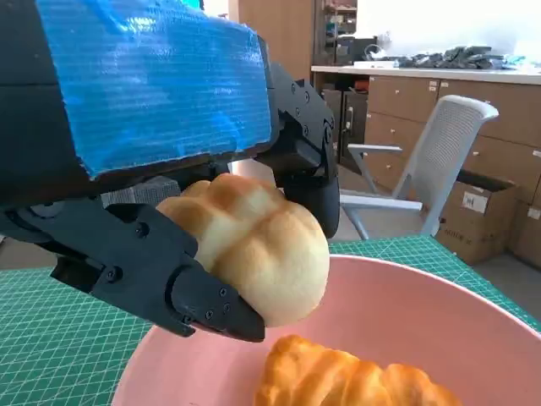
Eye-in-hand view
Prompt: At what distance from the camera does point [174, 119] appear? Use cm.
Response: 6.7 cm

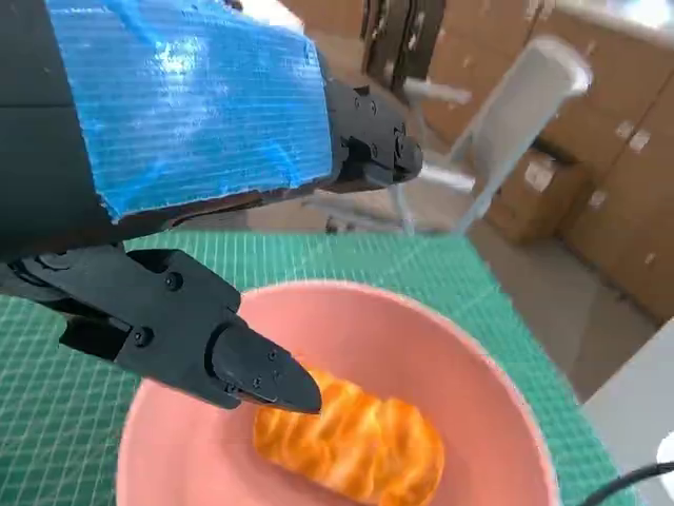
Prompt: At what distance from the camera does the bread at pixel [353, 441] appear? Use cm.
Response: 23.1 cm

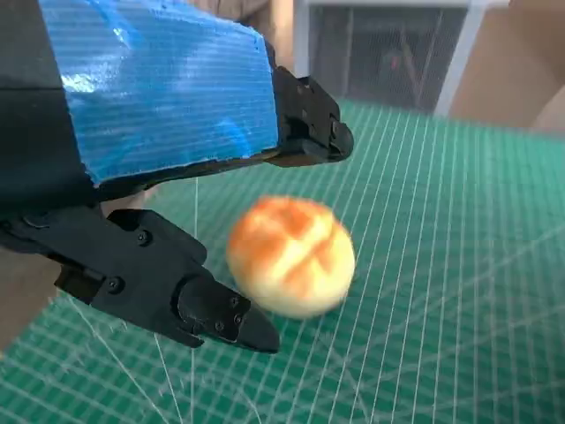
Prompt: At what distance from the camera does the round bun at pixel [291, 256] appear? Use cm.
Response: 19.3 cm

